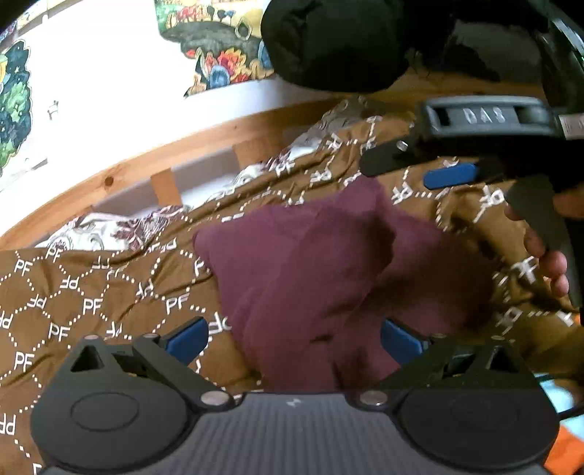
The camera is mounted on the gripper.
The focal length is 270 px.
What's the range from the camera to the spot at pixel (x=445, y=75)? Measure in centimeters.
roughly 38.6 centimeters

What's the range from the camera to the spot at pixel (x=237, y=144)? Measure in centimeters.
roughly 53.1 centimeters

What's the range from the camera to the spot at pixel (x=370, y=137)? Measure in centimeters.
roughly 39.8 centimeters

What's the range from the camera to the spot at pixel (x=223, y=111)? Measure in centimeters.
roughly 54.5 centimeters

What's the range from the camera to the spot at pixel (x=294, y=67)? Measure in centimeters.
roughly 34.3 centimeters

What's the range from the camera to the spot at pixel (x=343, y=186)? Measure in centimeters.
roughly 39.4 centimeters

